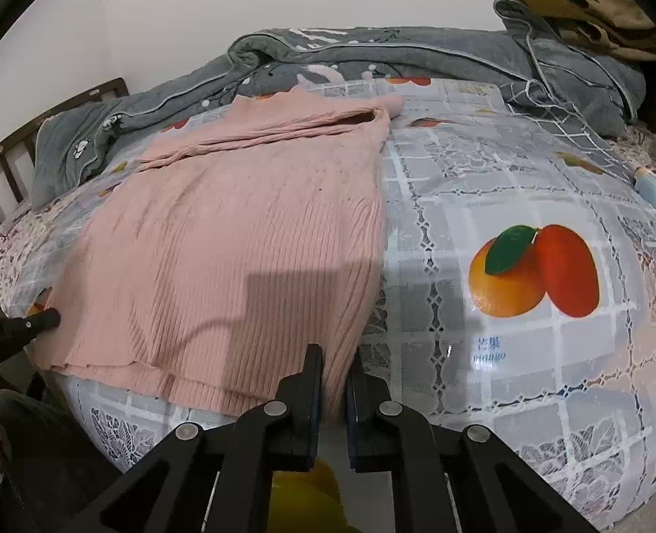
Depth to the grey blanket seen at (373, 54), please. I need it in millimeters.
439 mm.
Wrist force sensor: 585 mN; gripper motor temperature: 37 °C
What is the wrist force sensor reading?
The wrist force sensor reads 585 mN.
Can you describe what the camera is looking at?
A pink ribbed garment lies spread out on a clear plastic cover with printed fruit and lace-like patterns. A grey-green blanket with light piping is bunched up behind it, in front of a white wall. Two dark gripper fingers reach in from the bottom of the view.
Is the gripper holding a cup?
No, it isn't.
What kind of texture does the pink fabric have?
Ribbed, with fine raised lines
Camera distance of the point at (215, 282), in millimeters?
145 mm.
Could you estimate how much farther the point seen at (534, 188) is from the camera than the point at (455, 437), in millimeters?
78 mm.
